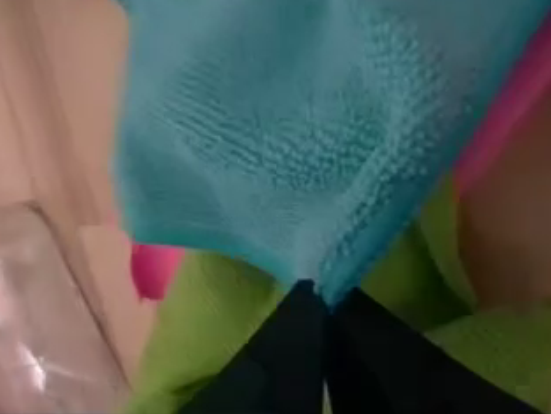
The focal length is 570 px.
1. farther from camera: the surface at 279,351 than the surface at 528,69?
No.
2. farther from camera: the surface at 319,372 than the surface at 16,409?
No.
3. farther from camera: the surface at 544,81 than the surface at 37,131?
No.
